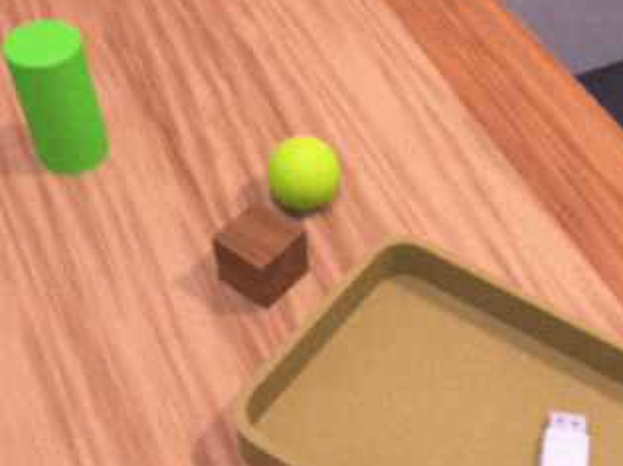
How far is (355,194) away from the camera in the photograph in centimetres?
49.5

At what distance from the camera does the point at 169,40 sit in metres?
0.580

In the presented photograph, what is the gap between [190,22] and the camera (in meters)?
0.590

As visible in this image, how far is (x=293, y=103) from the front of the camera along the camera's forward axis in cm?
54.1

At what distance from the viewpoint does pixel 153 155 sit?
0.518 meters

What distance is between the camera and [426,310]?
1.450ft

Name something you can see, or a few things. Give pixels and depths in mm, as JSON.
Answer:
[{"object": "cylinder", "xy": [56, 95], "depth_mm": 475}, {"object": "tray", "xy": [461, 457], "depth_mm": 393}, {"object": "plug", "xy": [564, 457], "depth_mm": 382}, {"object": "block", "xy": [262, 253], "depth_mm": 434}, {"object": "ball", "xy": [303, 172], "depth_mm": 465}]

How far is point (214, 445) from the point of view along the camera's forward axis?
0.406 metres
